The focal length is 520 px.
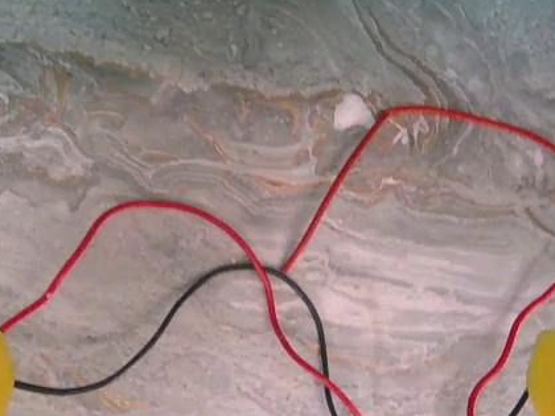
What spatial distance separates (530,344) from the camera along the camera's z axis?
0.274 metres

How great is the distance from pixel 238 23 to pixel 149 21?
0.132ft

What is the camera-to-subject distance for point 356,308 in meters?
0.251

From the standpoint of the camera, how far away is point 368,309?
0.828ft

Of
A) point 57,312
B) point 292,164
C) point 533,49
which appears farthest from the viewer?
point 533,49

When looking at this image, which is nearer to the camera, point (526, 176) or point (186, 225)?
point (186, 225)

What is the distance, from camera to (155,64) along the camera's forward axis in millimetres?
225

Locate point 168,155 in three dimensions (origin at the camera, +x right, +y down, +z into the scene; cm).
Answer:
(-4.8, -2.4, 22.8)

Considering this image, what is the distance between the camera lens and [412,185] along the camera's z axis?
25.6 centimetres

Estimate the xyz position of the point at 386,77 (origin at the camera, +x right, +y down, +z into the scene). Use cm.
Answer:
(5.3, -6.4, 25.1)

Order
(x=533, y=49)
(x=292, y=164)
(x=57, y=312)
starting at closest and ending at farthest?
(x=57, y=312)
(x=292, y=164)
(x=533, y=49)

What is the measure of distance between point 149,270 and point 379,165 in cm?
11.8

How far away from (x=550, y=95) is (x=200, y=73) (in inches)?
7.26

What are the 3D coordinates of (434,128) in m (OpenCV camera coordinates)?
(0.078, -0.040, 0.258)

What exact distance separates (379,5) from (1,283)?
21.3 cm

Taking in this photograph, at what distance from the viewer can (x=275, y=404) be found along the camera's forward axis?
243 millimetres

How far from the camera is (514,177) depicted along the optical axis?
0.269m

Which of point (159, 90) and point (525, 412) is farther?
point (525, 412)

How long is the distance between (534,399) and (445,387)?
177 millimetres

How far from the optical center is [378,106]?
25.1cm

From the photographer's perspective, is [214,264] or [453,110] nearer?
[214,264]

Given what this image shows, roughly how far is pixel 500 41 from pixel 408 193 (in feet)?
0.311

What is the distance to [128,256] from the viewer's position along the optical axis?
0.740 feet
